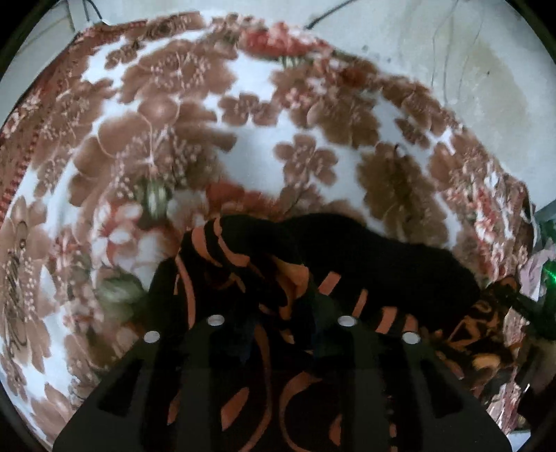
**The spot at column 367, row 106 or the spot at column 194, row 214, farther from camera? Answer in a sentence.**
Of the spot at column 367, row 106 and the spot at column 194, row 214, the more distant from the viewpoint is the spot at column 367, row 106.

**depth of the spot at column 413, row 142
(Unit: centimeters) Answer in a sentence.**
The photo places the spot at column 413, row 142 at a depth of 34.4cm.

**Could you figure out which of the spot at column 178, row 127 and the spot at column 318, row 85 is farther away? Answer in a sentence.**
Between the spot at column 318, row 85 and the spot at column 178, row 127, the one that lies farther from the camera is the spot at column 318, row 85.

**Distance of the spot at column 318, row 85 relative to the spot at column 357, row 190? (Unit: centimeters) Answer in a sentence.**
The distance separating the spot at column 357, row 190 and the spot at column 318, row 85 is roughly 20.2cm.

**Is it the spot at column 114, row 278 or the spot at column 357, row 190 that's farther from the camera? Answer in a sentence.**
Ranking the spot at column 114, row 278 and the spot at column 357, row 190 by depth, the farther comes out as the spot at column 357, row 190.

**If you measured straight from the spot at column 194, row 214 to the spot at column 178, row 127 with a ruler, what would you get? (Unit: centimeters) Answer in a sentence.**
The distance separating the spot at column 194, row 214 and the spot at column 178, row 127 is roughly 11.8cm.

**I'm wondering how far the spot at column 114, row 278 is from the spot at column 367, row 106. (Unit: centimeters) Answer in a sentence.**
The distance from the spot at column 367, row 106 to the spot at column 114, row 278 is 46.5cm.

